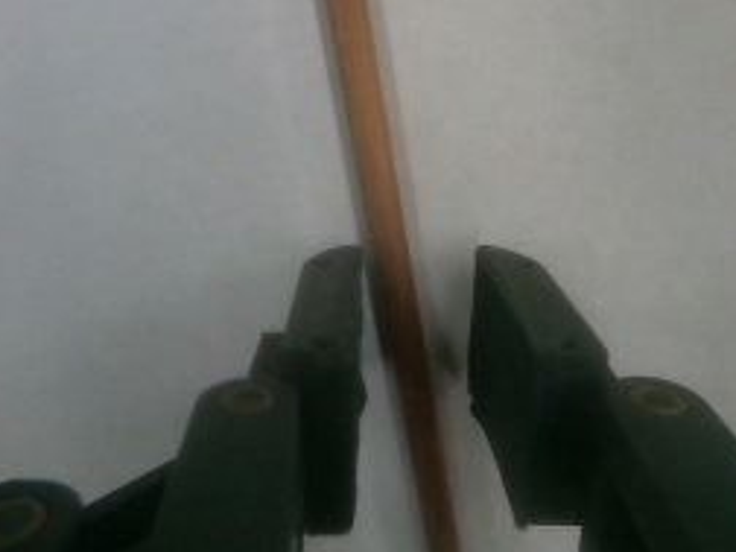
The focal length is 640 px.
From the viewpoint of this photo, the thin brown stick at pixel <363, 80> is 10.8 cm away.
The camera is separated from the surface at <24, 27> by 10.7 cm.
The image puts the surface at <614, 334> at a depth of 11.5 cm.
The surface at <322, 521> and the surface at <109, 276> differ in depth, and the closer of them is the surface at <322, 521>.
